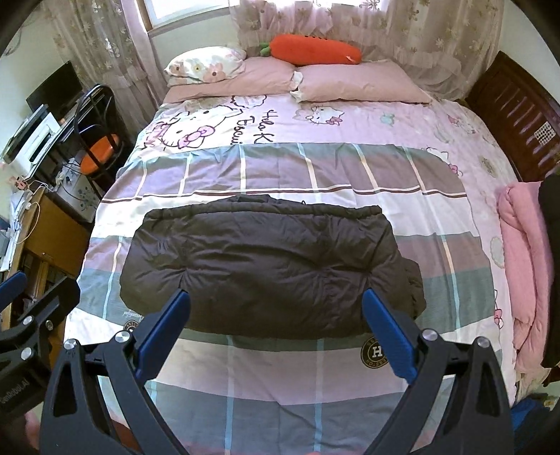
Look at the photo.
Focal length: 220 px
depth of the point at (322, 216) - 420 mm
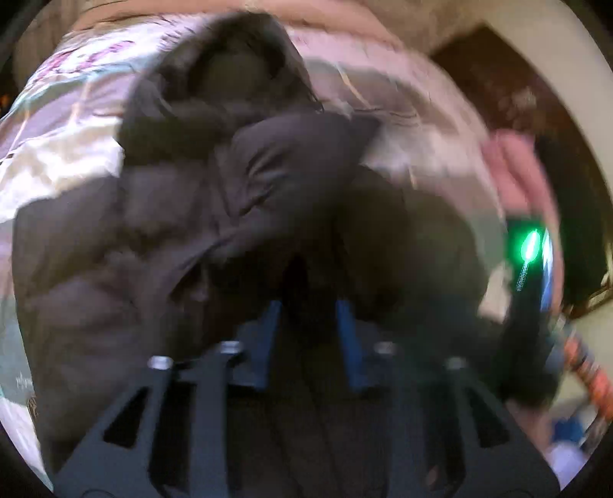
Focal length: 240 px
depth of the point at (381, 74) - 667 mm
